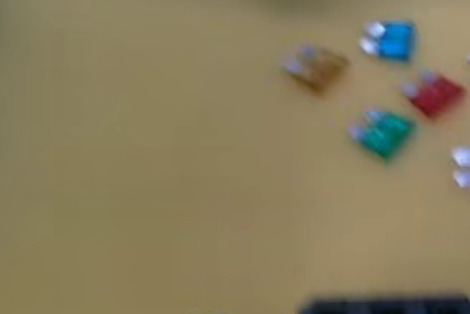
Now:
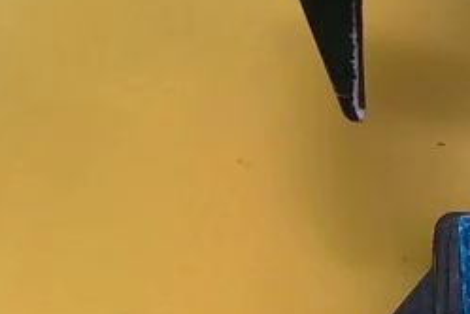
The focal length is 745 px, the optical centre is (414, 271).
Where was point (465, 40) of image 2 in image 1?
[308, 203]
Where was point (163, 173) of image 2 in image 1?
[99, 305]
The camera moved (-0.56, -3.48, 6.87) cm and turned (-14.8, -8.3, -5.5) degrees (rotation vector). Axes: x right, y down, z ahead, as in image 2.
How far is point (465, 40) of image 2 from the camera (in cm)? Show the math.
Match in image 1: (308, 203)
Lens distortion: small
Corrected for the turn = (308, 203) rotated by (14.8, 8.3, 5.5) degrees = (431, -4)
Parallax in y = -4 − 40 = -44 px
Pixels from centre = -4 − 271 = -275 px
Depth = (focal length × move down − pixels from centre × move ahead) ÷ parallax = (745 × (-3.48) − (-275) × 6.87) ÷ (-44) = (-2592.6 − (-1889.25)) ÷ (-44) = -703.35 ÷ (-44) = 16.0 cm
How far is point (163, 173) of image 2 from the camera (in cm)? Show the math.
Match in image 1: (99, 305)
Lens distortion: small
Corrected for the turn = (99, 305) rotated by (14.8, 8.3, 5.5) degrees = (221, 88)
Parallax in y = 88 − 173 = -85 px
Pixels from centre = 88 − 271 = -183 px
Depth = (focal length × move down − pixels from centre × move ahead) ÷ parallax = (745 × (-3.48) − (-183) × 6.87) ÷ (-85) = (-2592.6 − (-1257.21)) ÷ (-85) = -1335.39 ÷ (-85) = 15.7 cm
